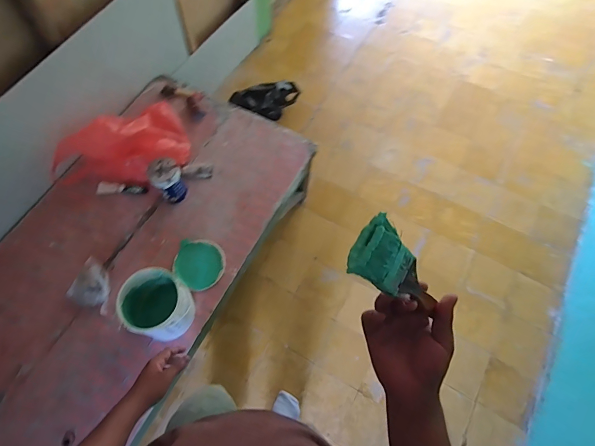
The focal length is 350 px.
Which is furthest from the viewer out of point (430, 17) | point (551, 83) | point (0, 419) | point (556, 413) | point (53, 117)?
point (430, 17)

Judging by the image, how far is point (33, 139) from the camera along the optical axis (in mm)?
1123

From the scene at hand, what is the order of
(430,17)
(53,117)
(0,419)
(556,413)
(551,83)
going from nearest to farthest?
(0,419) < (53,117) < (556,413) < (551,83) < (430,17)

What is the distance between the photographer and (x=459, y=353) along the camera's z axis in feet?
4.899

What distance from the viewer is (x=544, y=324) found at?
1567mm

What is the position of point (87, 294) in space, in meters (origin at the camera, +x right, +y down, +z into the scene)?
(-0.674, 0.229, 1.057)

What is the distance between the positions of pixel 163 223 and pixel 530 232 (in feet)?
5.719

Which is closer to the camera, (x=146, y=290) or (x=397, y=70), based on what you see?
(x=146, y=290)

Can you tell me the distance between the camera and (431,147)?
194.7 cm

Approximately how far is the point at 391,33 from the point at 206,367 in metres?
2.179

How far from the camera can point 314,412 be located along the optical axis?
4.560 ft

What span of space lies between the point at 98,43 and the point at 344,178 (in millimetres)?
1222

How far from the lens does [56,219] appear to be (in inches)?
47.23

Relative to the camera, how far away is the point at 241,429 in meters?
0.418

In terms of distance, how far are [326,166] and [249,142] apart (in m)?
0.574

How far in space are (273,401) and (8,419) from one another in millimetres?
869

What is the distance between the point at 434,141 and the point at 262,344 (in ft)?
4.570

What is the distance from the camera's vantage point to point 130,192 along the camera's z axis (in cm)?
127.5

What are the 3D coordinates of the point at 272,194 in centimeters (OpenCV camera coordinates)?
(-10.1, -11.0, 132.6)

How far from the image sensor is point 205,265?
117.2 centimetres

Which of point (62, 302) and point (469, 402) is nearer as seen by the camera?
point (62, 302)

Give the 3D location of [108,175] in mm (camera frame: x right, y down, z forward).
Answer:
(-722, -181, 1263)

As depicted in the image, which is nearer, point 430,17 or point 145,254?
point 145,254
